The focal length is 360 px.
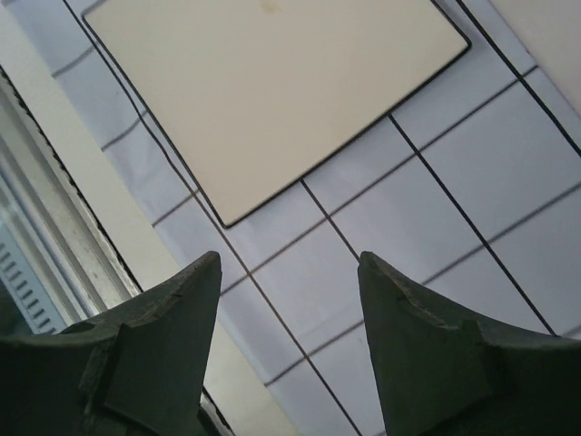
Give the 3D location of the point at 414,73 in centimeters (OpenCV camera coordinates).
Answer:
(8.7, -10.5, 25.5)

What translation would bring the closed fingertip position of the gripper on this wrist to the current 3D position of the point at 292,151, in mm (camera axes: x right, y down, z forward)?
(1, -69, 126)

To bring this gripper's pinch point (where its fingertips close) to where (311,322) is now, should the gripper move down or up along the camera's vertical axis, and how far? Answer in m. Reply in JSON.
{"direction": "down", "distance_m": 0.068}

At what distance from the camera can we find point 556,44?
0.238 m

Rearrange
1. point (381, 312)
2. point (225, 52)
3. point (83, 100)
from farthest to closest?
point (83, 100) → point (225, 52) → point (381, 312)

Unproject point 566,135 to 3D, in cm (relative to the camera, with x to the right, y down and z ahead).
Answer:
(18.6, -5.6, 23.9)

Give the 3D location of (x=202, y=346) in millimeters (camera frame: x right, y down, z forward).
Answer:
(-30, 43, 119)

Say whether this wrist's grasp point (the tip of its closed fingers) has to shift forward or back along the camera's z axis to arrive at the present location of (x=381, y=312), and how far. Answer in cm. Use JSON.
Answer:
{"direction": "back", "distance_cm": 3.7}

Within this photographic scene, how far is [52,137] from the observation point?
33.6 centimetres

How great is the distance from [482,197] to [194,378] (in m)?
0.230

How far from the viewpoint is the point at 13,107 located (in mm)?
343

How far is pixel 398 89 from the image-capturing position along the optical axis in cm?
25.8

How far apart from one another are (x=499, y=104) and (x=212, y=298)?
23.7 cm

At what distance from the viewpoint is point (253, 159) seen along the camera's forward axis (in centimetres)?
28.0

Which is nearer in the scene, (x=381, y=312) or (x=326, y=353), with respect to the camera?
(x=381, y=312)

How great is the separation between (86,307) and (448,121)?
35.8 centimetres

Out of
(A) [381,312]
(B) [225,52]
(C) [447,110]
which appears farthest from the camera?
(B) [225,52]

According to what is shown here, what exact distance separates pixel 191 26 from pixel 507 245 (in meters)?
0.299

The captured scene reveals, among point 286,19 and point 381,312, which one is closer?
point 381,312

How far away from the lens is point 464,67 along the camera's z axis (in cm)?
25.1

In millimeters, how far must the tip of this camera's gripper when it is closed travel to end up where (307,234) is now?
136

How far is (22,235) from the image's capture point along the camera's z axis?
34.9cm

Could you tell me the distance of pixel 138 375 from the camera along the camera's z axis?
0.227 ft

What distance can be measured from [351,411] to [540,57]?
296mm

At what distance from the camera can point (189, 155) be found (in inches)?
11.43

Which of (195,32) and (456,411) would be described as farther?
(195,32)

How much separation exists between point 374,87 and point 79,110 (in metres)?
0.265
